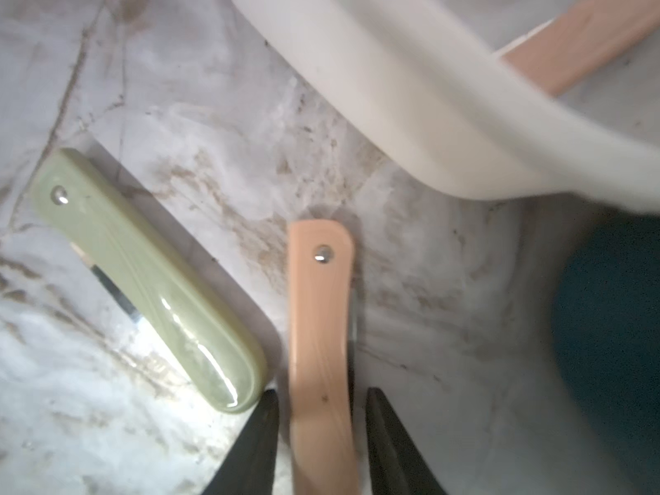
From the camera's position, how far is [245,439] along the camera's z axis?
71 millimetres

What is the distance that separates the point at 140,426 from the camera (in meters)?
0.10

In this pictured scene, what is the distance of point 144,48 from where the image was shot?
97 mm

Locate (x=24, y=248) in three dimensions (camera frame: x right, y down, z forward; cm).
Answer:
(-10.8, 0.0, 9.5)

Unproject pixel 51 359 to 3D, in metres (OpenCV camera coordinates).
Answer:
(-0.098, 0.037, 0.096)

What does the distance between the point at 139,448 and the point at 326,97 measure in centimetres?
13.2

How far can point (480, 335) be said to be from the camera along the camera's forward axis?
100mm

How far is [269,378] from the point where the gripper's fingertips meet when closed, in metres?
0.02

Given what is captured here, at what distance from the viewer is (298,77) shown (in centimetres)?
9.8

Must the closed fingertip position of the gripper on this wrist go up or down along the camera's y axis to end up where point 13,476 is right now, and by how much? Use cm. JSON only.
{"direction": "down", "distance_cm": 2.5}

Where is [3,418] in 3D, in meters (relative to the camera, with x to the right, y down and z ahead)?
(-0.115, 0.056, 0.095)

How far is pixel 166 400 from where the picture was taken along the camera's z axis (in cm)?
9.7

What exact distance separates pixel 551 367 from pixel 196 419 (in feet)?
0.41

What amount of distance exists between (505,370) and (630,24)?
10.8cm

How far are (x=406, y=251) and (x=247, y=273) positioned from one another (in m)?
0.06

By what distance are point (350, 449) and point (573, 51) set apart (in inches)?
5.20

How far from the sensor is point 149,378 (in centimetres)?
9.6

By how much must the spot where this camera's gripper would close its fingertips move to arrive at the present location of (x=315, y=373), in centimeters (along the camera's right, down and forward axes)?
(-0.3, -1.3, -0.8)

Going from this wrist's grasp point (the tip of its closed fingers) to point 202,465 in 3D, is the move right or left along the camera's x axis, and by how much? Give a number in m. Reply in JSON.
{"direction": "left", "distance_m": 0.043}

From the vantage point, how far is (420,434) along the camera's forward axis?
3.90 inches

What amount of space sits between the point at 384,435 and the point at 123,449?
0.301 feet

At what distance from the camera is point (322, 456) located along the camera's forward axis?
0.284ft
